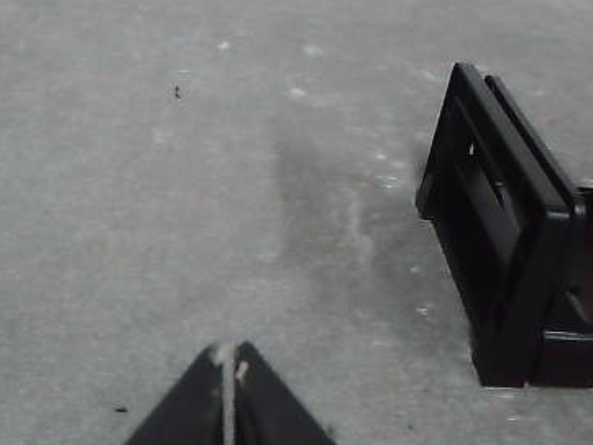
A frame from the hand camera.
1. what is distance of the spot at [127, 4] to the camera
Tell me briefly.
Roughly 56.7 centimeters from the viewpoint.
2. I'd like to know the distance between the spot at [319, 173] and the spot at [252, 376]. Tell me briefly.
Roughly 29.1 centimeters.
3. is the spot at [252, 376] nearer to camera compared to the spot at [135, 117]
Yes
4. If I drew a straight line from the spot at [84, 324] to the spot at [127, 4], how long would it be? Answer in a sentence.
I get 35.6 centimeters.
